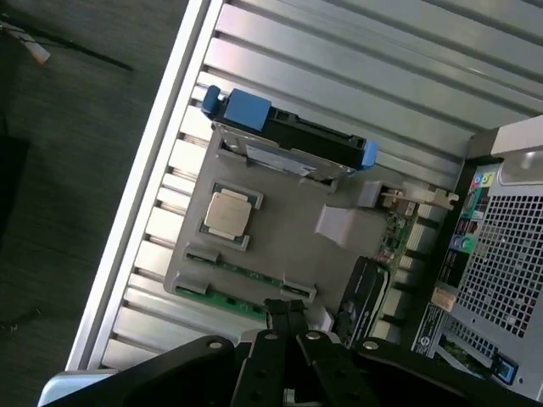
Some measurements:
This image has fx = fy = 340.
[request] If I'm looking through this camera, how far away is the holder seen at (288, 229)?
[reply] Along the camera's viewing axis, the holder seen at (288, 229) is 0.371 m out.
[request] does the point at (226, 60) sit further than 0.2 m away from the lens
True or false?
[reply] True.
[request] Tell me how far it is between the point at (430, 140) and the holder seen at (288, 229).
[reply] Measured point to point, the point at (430, 140) and the holder seen at (288, 229) are 0.191 m apart.
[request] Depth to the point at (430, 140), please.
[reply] The distance between the camera and the point at (430, 140) comes out to 0.379 m.
